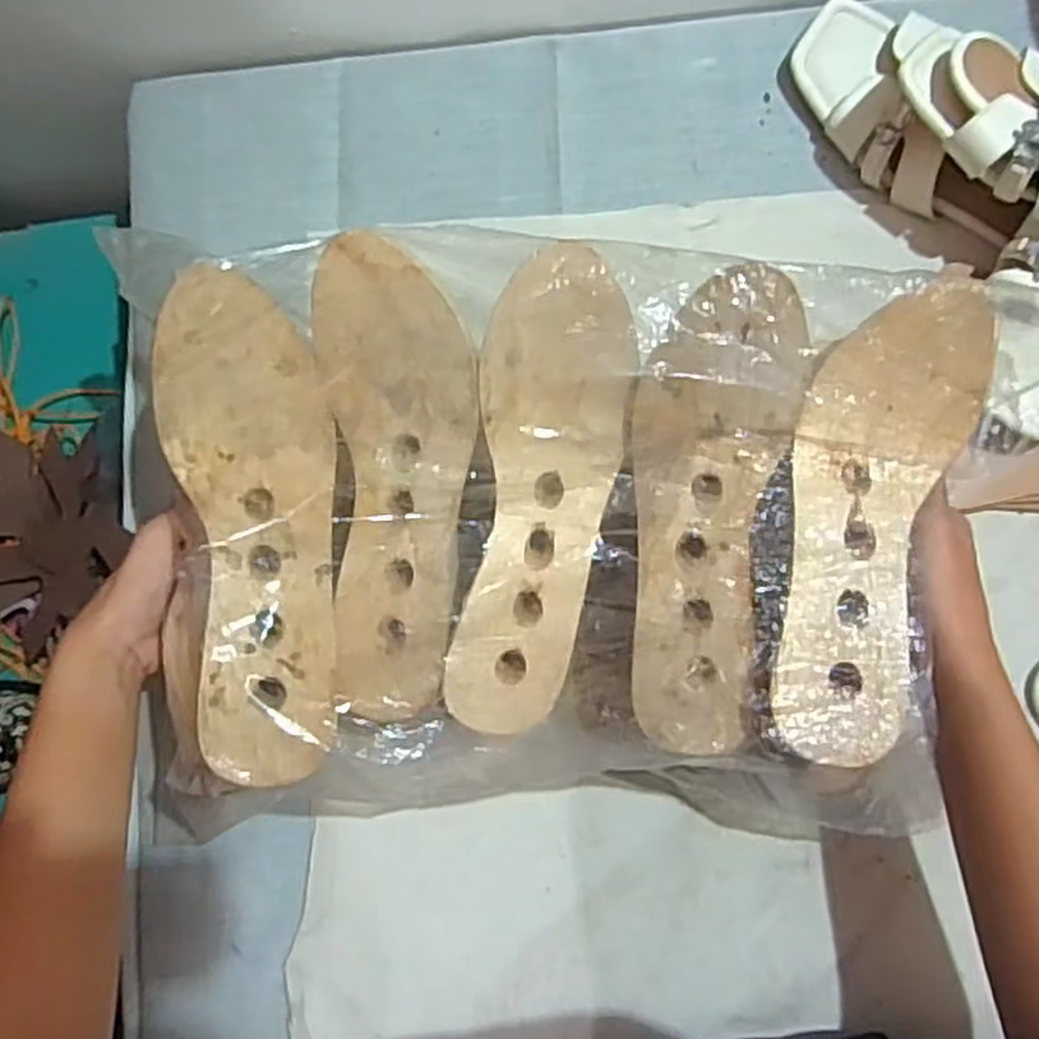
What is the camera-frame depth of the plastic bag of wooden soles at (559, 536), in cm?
39.6
